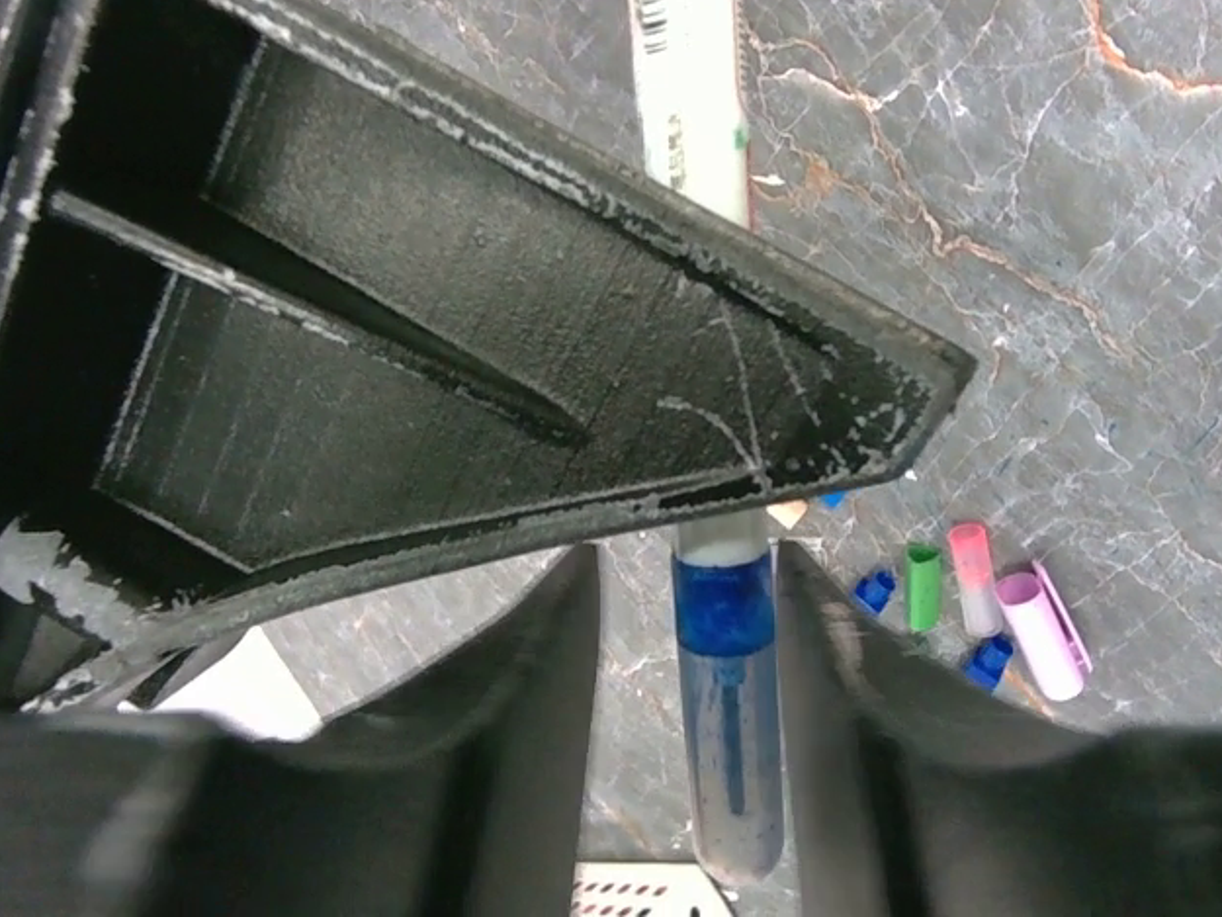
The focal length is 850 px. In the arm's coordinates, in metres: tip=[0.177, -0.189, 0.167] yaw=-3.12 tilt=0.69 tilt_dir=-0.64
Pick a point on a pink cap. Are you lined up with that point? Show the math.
Pink cap: at (1033, 605)
Spot straight below the gripper: (960, 314)
Offset right in the image ≈ 0.041 m
Offset up in the image ≈ -0.085 m
Image right, in the arm's axes = (cos(yaw), sin(yaw)) = (cos(-3.12), sin(-3.12)) = (-1.000, -0.022)
Image up, in the arm's axes = (-sin(yaw), cos(yaw)) = (0.022, -1.000)
Move = offset right * image right + offset up * image up = 0.041 * (-1.000, -0.022) + (-0.085) * (0.022, -1.000) = (-0.043, 0.084) m
New position = tip + move = (0.177, -0.189) + (-0.043, 0.084) = (0.134, -0.105) m
Distance to move = sqrt((-0.043)^2 + 0.084^2) = 0.094 m
Lined up (within 0.02 m)? 0.094 >= 0.02, so no
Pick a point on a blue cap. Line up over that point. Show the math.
Blue cap: at (992, 654)
Spot straight below the gripper: (960, 314)
Offset right in the image ≈ 0.030 m
Offset up in the image ≈ -0.118 m
Image right, in the arm's axes = (cos(yaw), sin(yaw)) = (cos(-3.12), sin(-3.12)) = (-1.000, -0.022)
Image up, in the arm's axes = (-sin(yaw), cos(yaw)) = (0.022, -1.000)
Move = offset right * image right + offset up * image up = 0.030 * (-1.000, -0.022) + (-0.118) * (0.022, -1.000) = (-0.033, 0.117) m
New position = tip + move = (0.177, -0.189) + (-0.033, 0.117) = (0.144, -0.072) m
Distance to move = sqrt((-0.033)^2 + 0.117^2) = 0.122 m
Lined up already (within 0.02 m)? 0.122 >= 0.02, so no
